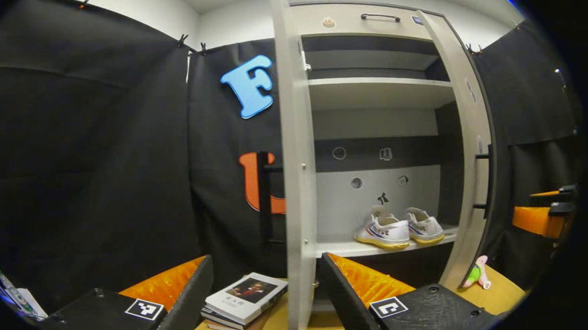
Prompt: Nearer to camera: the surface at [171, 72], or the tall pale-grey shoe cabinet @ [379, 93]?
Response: The tall pale-grey shoe cabinet @ [379, 93].

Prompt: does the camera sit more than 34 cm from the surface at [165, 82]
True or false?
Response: True.

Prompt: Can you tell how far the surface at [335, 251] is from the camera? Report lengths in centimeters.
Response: 46.6 cm.

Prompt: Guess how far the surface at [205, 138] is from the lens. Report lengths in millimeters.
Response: 931 mm.

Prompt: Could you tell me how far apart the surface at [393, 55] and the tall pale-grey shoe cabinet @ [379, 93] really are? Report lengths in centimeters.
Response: 17.6 cm.

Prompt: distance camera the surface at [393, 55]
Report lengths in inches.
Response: 20.3 in.

